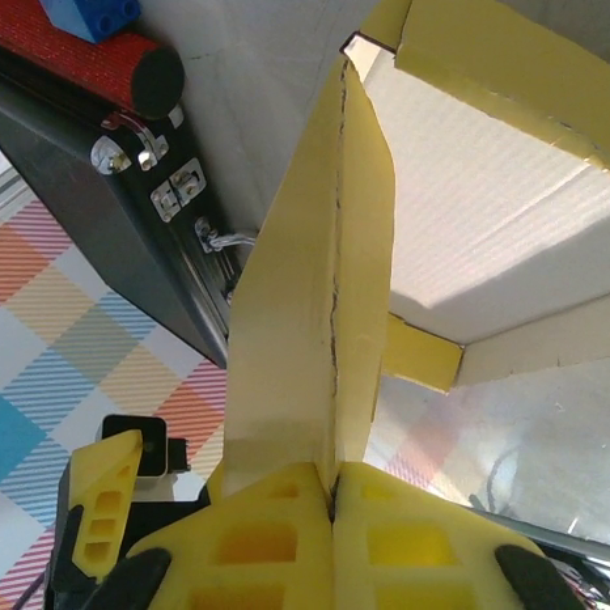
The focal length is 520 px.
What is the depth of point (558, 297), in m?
0.232
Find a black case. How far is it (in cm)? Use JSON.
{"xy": [68, 142], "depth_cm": 29.7}
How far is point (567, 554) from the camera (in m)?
0.472
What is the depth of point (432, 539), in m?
0.070
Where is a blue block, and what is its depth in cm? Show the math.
Pixel: (90, 11)
Endpoints: (46, 12), (139, 12)
Size in the image = 139 - 46 = 93 px
Physical size ≈ 4.7 cm
Depth = focal length * physical size / size in the image = 520 * 4.7 / 93 = 26.3 cm
